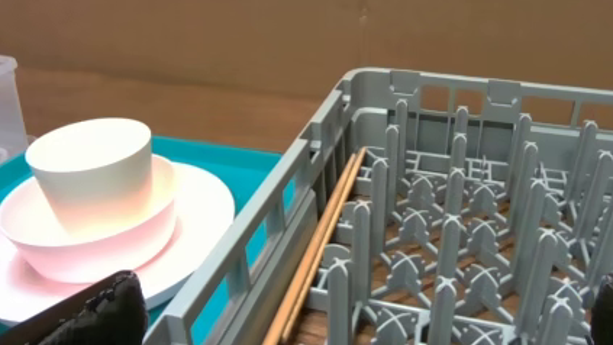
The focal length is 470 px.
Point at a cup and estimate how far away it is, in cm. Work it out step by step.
Pixel: (89, 158)
Opposite edges: (47, 198), (149, 151)
Apparent size = √((149 − 47)² + (198 − 151)²) = 112 px
True size ≈ 7.1 cm
Depth = focal length × true size ÷ apparent size = 470 × 7.1 ÷ 112 = 29.8 cm
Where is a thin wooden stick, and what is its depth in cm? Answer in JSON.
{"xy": [334, 206], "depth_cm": 36.9}
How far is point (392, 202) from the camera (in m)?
0.401
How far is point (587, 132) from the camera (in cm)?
38.7
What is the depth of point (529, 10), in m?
0.543
